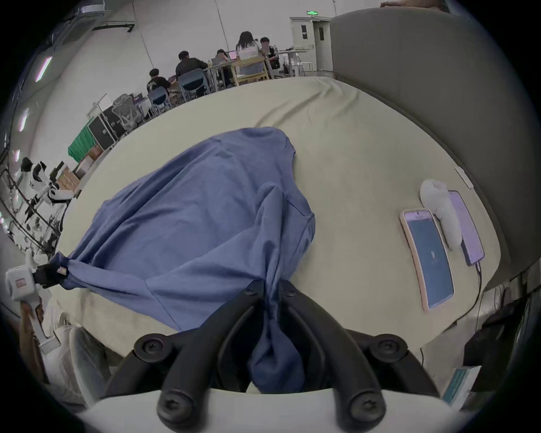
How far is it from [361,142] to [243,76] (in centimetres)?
272.2

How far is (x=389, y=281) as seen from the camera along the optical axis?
0.156m

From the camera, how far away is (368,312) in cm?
14.3

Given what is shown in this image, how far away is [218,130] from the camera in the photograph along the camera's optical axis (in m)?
0.444

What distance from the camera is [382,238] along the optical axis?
18.8 centimetres

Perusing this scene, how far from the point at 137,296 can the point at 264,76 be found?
10.259 feet

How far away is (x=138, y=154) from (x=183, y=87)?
255.1 cm

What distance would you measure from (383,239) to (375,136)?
0.974ft

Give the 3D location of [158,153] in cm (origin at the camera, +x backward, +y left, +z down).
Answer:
(-45.7, 40.3, -22.9)

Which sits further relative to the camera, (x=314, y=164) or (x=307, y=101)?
(x=307, y=101)

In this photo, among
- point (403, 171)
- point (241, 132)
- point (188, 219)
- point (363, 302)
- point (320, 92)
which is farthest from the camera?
point (320, 92)

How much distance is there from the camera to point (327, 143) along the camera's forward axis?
32.0cm

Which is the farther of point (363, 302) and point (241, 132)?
point (241, 132)

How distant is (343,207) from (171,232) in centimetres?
25.5

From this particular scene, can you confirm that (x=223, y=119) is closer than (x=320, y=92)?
Yes

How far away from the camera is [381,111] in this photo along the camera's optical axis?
16.63 inches

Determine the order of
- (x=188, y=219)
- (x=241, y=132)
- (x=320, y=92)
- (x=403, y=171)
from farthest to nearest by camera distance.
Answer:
(x=320, y=92), (x=241, y=132), (x=403, y=171), (x=188, y=219)

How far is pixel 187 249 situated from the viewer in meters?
0.181

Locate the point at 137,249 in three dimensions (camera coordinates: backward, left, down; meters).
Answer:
(-0.193, 0.208, 0.052)

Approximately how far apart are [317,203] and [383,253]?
0.120 metres

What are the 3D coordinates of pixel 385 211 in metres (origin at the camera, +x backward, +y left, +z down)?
(-0.209, -0.178, -0.008)

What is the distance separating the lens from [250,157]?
250mm

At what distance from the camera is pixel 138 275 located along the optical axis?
0.166 meters
